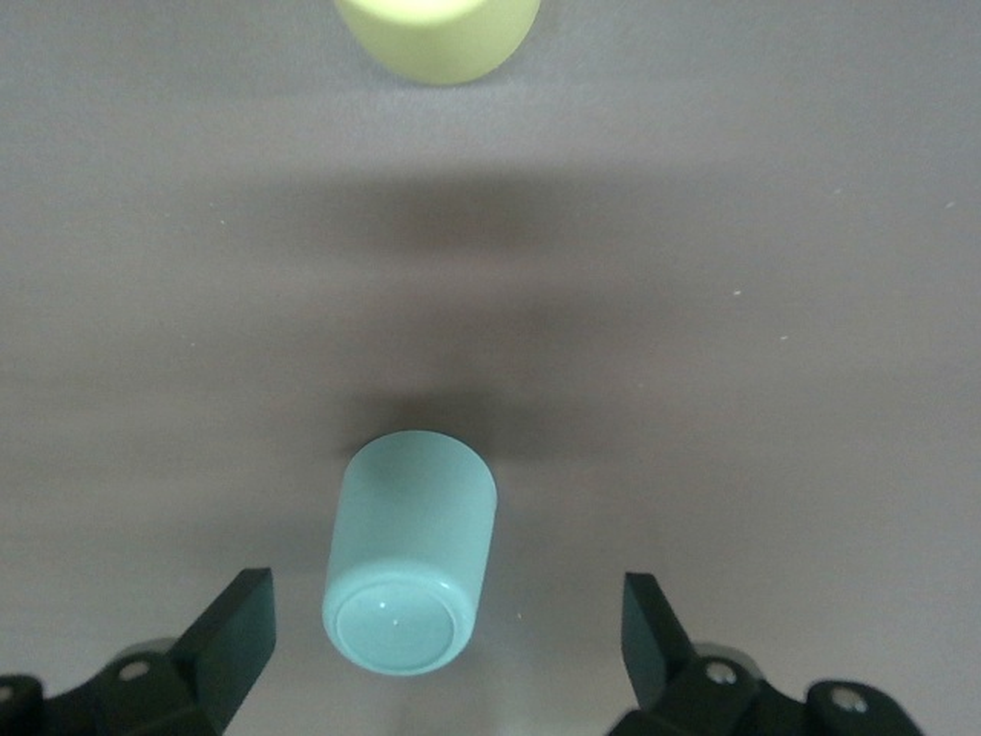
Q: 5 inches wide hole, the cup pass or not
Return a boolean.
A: True
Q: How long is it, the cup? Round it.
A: Roughly 4 inches
